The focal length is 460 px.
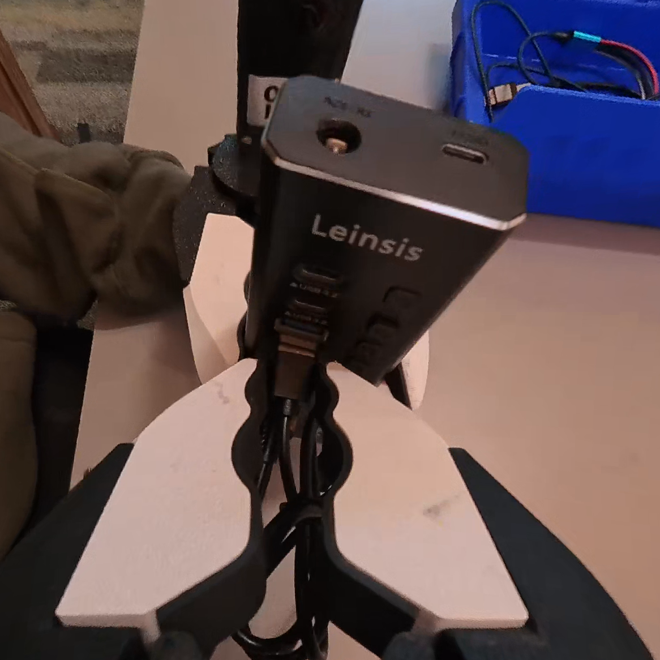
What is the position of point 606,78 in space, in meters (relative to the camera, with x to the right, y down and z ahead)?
(0.248, -0.221, 0.482)

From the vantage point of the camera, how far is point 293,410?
0.137 meters

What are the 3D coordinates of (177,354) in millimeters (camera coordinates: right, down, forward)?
(-105, 20, 301)

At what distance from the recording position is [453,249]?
0.314ft

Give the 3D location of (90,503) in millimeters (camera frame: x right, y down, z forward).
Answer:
(-43, 31, 74)

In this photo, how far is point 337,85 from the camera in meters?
0.098

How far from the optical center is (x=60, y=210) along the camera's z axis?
0.872 ft

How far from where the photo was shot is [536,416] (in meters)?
0.306

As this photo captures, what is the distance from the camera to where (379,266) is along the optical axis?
0.340ft

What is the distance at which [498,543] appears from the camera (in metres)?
0.072

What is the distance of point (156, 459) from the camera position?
85 mm

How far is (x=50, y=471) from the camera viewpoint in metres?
0.296
